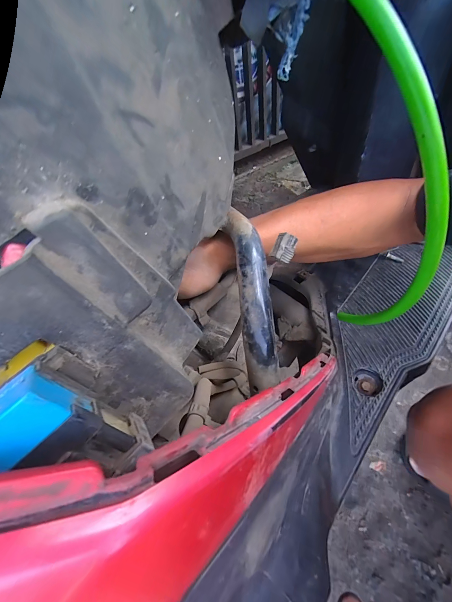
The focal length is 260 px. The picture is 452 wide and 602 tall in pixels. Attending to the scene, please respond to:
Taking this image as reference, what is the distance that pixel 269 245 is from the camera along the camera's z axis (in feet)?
0.841

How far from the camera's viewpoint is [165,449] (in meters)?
0.103

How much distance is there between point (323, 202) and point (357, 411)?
0.222 metres

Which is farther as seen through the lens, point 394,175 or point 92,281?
point 394,175

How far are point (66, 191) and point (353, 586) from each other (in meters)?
0.702

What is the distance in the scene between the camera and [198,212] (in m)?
0.157

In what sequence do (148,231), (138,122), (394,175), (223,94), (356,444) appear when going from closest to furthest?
1. (138,122)
2. (148,231)
3. (223,94)
4. (356,444)
5. (394,175)

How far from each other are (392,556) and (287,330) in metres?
0.439

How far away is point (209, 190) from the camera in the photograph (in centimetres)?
16.0

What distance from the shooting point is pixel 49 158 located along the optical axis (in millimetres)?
92

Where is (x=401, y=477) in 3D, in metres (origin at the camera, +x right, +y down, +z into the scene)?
(0.346, 0.335, 0.521)

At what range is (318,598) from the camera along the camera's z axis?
0.181 m

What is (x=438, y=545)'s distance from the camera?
474 millimetres

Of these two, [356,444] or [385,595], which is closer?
[356,444]

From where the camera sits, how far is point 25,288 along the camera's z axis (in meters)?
0.092

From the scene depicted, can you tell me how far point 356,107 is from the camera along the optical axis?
1.100ft

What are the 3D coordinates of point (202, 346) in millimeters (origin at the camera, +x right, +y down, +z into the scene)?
(-20, 42, 275)

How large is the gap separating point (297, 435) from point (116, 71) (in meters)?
0.218

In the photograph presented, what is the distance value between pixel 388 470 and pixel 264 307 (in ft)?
1.794

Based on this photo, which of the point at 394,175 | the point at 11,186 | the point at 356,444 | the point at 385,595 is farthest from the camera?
the point at 385,595

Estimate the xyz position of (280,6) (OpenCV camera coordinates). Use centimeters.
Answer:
(3.4, -18.3, 13.5)

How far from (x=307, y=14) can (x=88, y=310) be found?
23.5cm

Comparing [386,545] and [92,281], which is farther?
[386,545]
